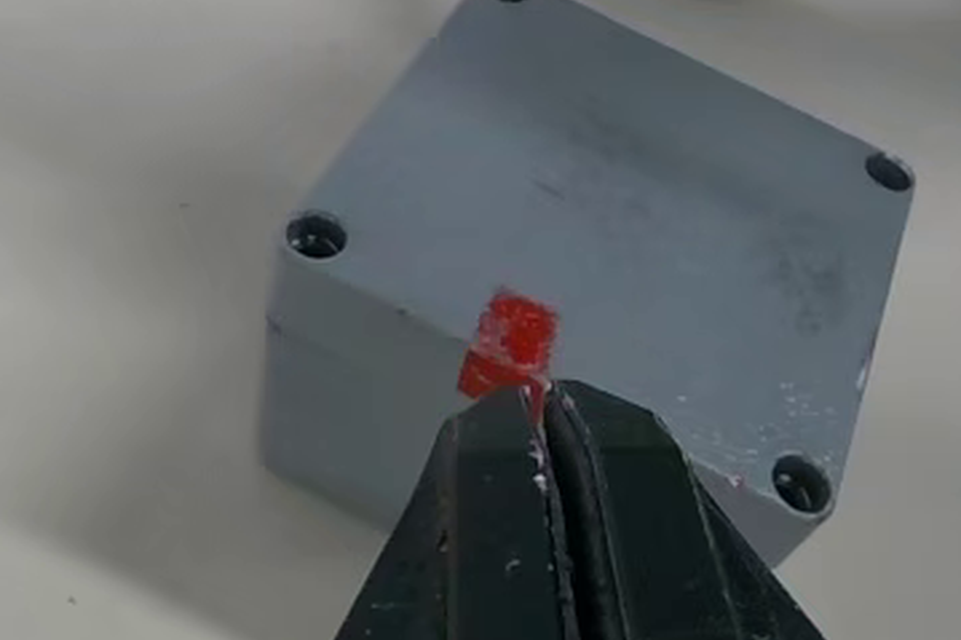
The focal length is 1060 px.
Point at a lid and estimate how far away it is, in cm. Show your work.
Position in the image: (635, 242)
Edges: (354, 142), (879, 320)
Apparent size = sqrt((879 - 354)^2 + (320 - 142)^2) = 554 px
Real size ≈ 7.7 cm
Depth = focal length * real size / apparent size = 1060 * 7.7 / 554 = 14.7 cm
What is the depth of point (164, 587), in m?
0.159
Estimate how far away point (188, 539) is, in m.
0.164
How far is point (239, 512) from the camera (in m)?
0.168
